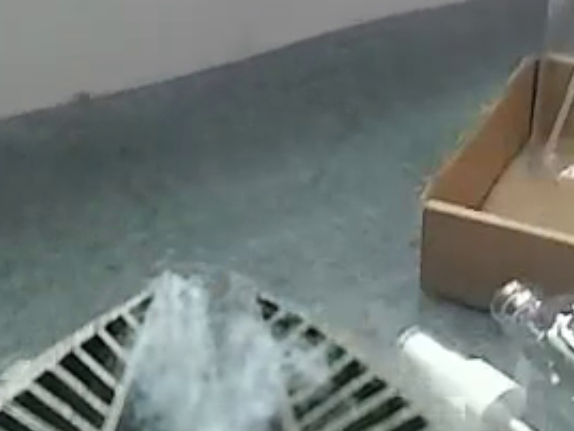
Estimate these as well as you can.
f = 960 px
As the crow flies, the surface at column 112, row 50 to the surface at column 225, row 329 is 0.417 m.
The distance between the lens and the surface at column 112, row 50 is 0.514 m.
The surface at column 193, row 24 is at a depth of 0.534 m.
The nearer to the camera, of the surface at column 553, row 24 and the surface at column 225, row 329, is the surface at column 225, row 329.
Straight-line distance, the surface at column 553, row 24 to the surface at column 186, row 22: 0.205 m.
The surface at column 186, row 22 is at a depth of 0.531 m.
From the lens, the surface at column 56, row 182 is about 0.458 m away.
